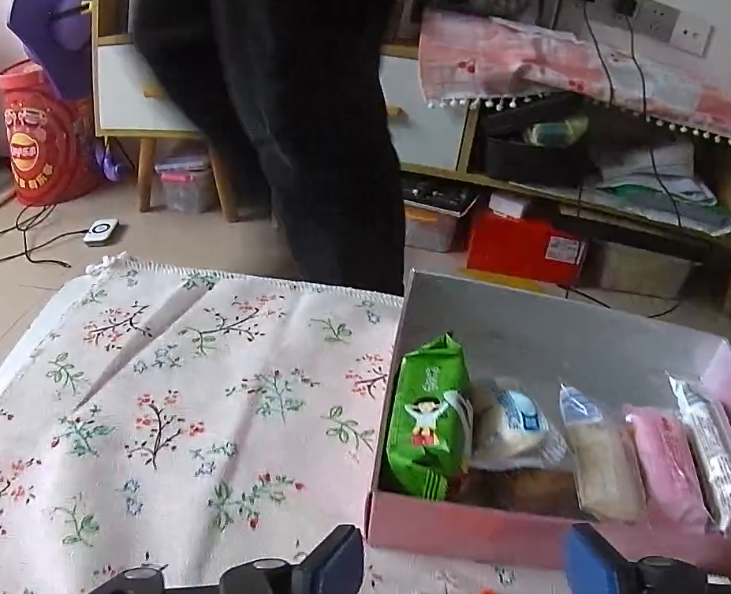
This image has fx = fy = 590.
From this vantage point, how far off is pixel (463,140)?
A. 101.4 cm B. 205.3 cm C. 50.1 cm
A.
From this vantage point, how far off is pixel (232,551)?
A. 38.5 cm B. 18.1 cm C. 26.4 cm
C.
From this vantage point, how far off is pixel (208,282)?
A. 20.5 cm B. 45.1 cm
B.
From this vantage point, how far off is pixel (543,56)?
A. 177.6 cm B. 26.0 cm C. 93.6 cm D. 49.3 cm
C.
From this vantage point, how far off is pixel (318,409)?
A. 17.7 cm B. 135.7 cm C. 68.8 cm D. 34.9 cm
D.
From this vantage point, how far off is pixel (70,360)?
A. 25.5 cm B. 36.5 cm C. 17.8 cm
B.
